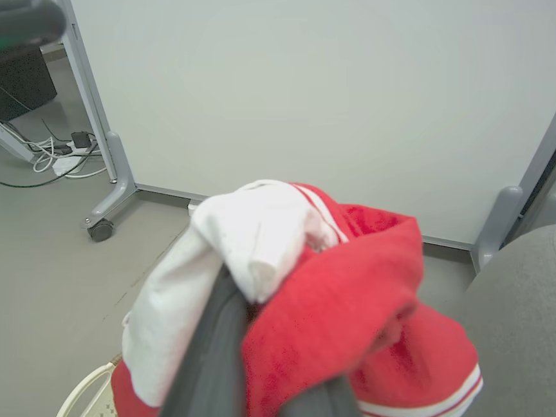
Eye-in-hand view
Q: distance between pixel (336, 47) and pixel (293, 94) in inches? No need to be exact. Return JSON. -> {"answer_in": 5}
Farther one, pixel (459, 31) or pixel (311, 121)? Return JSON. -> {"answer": "pixel (311, 121)"}
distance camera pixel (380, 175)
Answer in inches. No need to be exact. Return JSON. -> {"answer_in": 27}
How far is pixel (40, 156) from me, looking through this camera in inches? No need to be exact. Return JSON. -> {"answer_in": 47}
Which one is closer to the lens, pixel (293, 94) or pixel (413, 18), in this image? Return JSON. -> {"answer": "pixel (413, 18)"}
